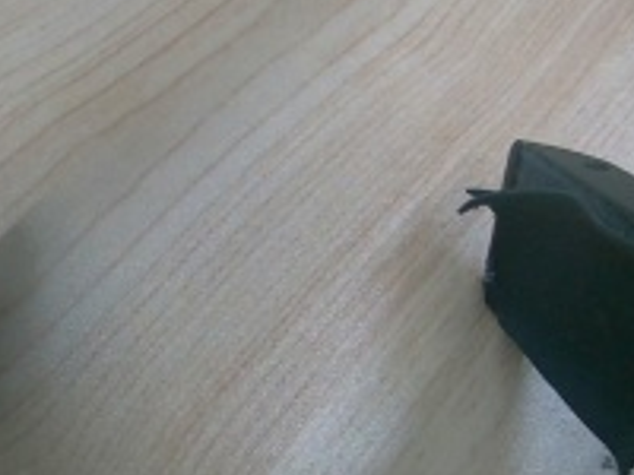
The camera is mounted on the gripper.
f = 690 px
Query: Camera-to-point (588,71) range? Reply in plain English.
Result: Maybe 0.129 metres.
Query: Give me the depth of point (369,42). Reply in plain English.
Result: I'd say 0.124 metres.
Query: Of the two, point (420,261) and point (39,435), which one is farther back? Reply in plain English.
Result: Probably point (420,261).
Query: what depth is point (404,438) at
Reply in plain English.
Result: I'd say 0.101 metres.
Query: what depth is point (505,270) at
Reply in plain English.
Result: Its depth is about 0.101 metres.
Query: Estimate, in the real 3D scene, the distance from point (103,343) to point (39,435). Reply in plain English.
Result: Roughly 0.015 metres.
Query: Camera distance of point (103,343)? Reply in plain English.
Result: Its depth is about 0.096 metres.
